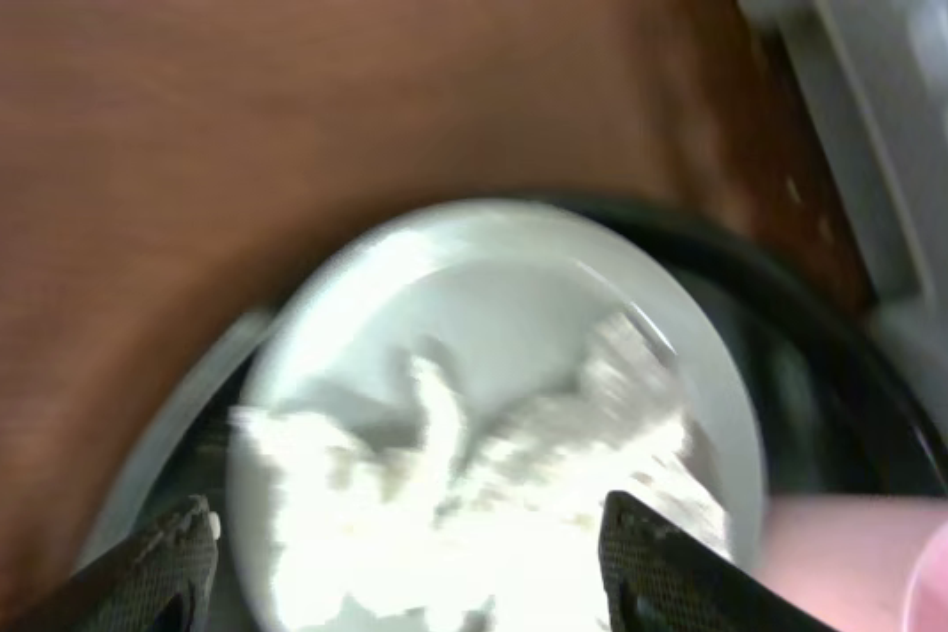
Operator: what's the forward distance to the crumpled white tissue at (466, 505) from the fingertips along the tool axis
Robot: Roughly 82 millimeters.
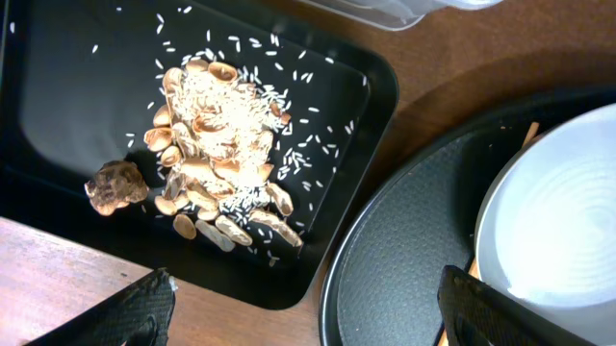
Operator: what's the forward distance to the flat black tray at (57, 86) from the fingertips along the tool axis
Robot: Roughly 159 millimeters.
